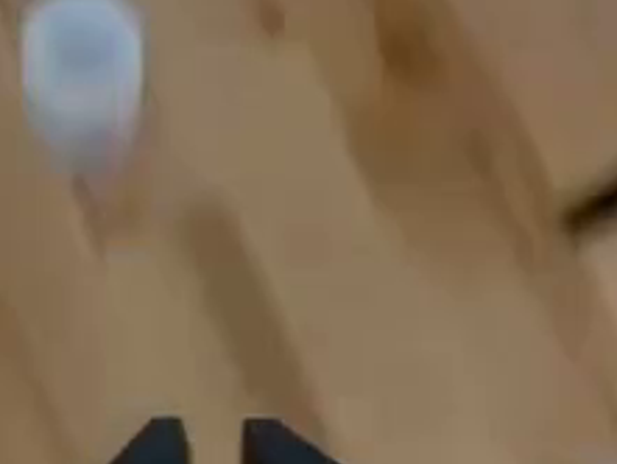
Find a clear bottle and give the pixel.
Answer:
(82, 68)

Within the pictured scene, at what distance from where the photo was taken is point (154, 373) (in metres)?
0.268

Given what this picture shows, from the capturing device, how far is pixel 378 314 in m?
0.289

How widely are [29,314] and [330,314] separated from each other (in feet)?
0.304

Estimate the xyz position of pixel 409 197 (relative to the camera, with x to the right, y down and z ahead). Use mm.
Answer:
(30, -11, 302)

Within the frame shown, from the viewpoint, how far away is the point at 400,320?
0.950 feet

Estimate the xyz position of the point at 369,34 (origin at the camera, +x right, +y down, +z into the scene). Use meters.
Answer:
(0.019, -0.064, 0.315)

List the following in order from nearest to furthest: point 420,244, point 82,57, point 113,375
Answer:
point 82,57, point 113,375, point 420,244

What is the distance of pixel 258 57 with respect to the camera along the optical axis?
30.5 centimetres

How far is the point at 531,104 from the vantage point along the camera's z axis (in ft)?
1.049

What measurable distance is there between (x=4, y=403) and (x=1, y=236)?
0.052m

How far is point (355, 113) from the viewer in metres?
0.306

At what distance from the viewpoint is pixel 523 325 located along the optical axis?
11.71 inches

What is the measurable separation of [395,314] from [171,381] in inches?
2.87

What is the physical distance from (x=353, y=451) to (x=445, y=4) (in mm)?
153

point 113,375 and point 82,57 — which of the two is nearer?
point 82,57

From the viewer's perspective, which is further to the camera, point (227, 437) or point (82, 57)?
point (227, 437)

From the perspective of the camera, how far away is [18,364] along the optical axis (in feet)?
0.853
